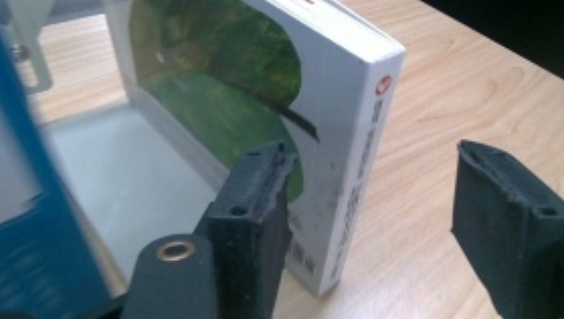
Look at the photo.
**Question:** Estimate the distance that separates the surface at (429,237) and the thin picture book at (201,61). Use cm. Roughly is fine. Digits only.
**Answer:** 15

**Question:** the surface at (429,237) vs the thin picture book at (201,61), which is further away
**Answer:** surface at (429,237)

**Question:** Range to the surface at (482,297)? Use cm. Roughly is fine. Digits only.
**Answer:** 21

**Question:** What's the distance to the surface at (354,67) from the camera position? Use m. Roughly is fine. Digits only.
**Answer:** 0.12

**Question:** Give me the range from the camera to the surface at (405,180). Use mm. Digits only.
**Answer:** 260

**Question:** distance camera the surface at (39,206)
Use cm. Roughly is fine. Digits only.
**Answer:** 9

